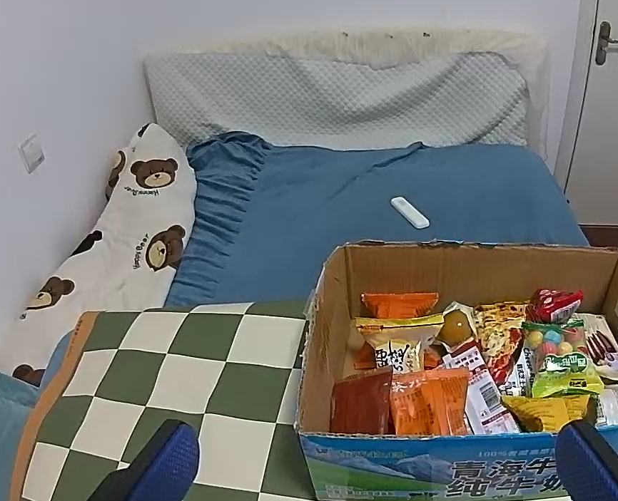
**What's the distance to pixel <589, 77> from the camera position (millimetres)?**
1421mm

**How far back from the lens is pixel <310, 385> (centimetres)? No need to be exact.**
33cm

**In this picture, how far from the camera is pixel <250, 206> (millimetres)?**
1392mm

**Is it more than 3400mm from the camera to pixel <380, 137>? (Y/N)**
N

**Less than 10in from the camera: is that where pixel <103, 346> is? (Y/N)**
N

